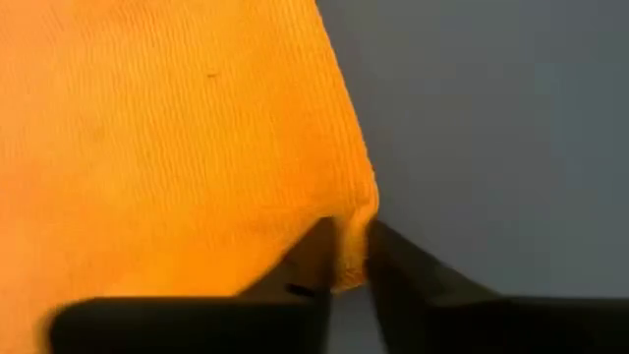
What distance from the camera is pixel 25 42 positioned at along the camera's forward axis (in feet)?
0.42

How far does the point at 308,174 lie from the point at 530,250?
0.256 feet

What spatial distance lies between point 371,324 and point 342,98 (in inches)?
3.06

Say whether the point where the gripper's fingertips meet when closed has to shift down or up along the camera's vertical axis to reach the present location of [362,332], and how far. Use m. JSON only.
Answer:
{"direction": "down", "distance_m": 0.033}

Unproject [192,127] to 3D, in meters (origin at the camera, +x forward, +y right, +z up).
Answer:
(0.118, -0.046, 0.019)

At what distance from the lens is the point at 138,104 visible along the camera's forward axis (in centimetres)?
12.1

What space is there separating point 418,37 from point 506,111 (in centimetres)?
4.1

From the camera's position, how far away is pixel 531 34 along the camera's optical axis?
112mm

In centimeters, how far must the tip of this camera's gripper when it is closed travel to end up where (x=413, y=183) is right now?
2.9

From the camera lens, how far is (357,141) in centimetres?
10.9

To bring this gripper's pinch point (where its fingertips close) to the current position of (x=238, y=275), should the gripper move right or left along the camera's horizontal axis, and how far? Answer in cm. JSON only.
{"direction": "left", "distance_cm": 3.7}

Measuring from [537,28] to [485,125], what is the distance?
40mm

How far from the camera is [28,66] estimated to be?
127 millimetres

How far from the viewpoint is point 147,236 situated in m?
0.12

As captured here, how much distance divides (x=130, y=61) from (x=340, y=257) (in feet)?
0.36

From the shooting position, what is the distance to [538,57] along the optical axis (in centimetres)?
11.0

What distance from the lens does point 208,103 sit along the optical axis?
0.12 meters

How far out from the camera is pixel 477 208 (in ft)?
0.35

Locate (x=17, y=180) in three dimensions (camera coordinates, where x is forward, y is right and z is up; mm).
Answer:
(122, -116, -1)

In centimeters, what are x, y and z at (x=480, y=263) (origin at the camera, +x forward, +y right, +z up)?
(10.5, 5.5, -2.8)

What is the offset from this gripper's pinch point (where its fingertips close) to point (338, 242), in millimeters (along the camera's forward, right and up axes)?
(-3, -3, -3)

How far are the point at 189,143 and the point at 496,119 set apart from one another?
110mm
